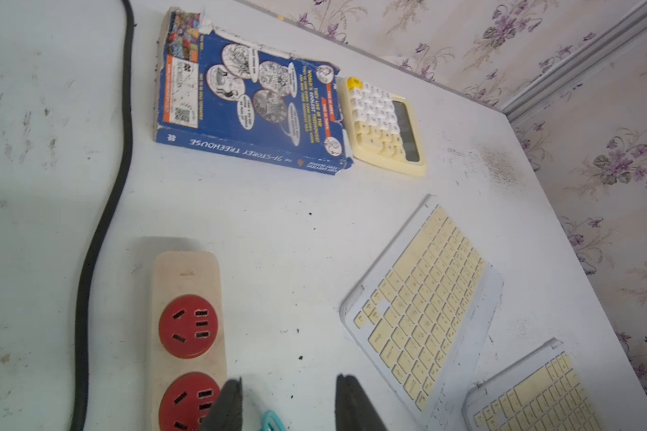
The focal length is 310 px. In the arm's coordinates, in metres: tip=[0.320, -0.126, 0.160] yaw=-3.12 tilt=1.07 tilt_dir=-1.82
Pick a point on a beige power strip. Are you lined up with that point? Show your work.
Beige power strip: at (186, 323)
Where the gripper would land if lowered vertically: (196, 405)
Error right in the image ≈ -0.019 m
Error up in the image ≈ 0.042 m
Image right, in the arm's axes = (cos(yaw), sin(yaw)) = (cos(-3.12), sin(-3.12)) = (-1.000, -0.022)
Image up, in the arm's axes = (-sin(yaw), cos(yaw)) = (0.022, -1.000)
Move = error right * image right + error up * image up = -0.019 * (-1.000, -0.022) + 0.042 * (0.022, -1.000) = (0.020, -0.042) m
Target = tip + move = (0.320, -0.126) + (0.020, -0.042) = (0.340, -0.168) m
Distance to move = sqrt(0.020^2 + (-0.042)^2) = 0.047 m
Lined up (within 0.02 m)? 0.047 >= 0.02, so no
